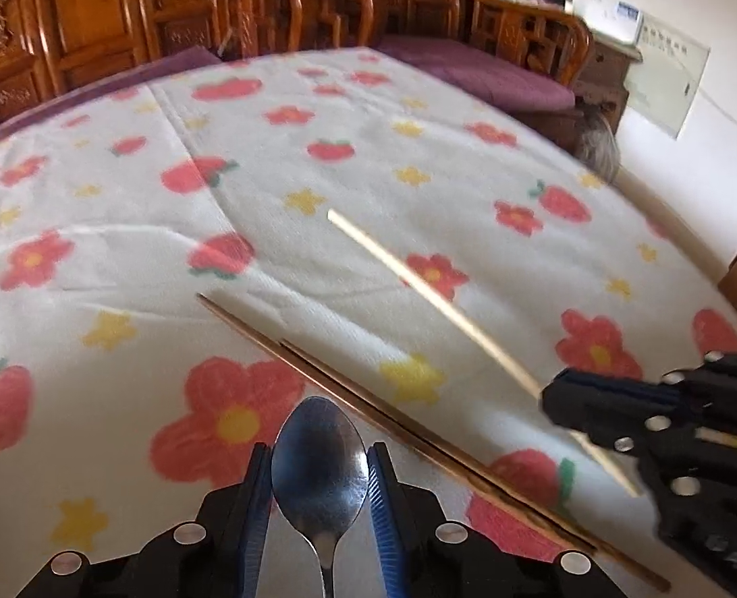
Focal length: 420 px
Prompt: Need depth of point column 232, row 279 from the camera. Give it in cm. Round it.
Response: That's 20 centimetres.

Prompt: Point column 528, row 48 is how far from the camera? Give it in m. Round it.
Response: 1.04 metres, roughly.

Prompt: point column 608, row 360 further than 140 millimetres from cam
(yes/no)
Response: Yes.

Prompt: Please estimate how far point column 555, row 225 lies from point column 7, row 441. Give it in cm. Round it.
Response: Approximately 35 centimetres.

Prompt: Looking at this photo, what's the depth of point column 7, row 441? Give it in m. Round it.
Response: About 0.12 metres.

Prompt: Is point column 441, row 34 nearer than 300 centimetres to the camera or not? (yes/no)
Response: Yes.

